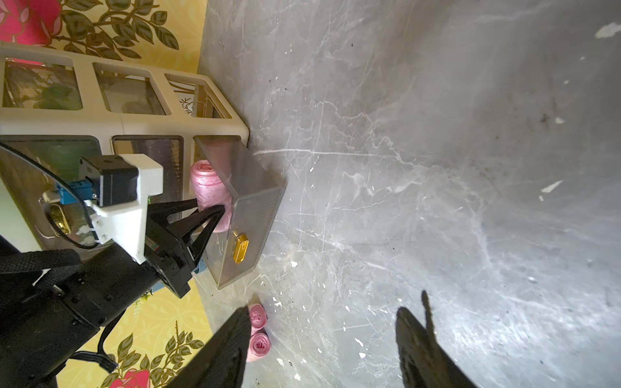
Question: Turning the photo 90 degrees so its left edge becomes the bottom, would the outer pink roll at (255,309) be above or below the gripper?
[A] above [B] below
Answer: B

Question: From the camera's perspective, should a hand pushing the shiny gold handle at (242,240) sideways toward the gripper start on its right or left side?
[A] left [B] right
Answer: A

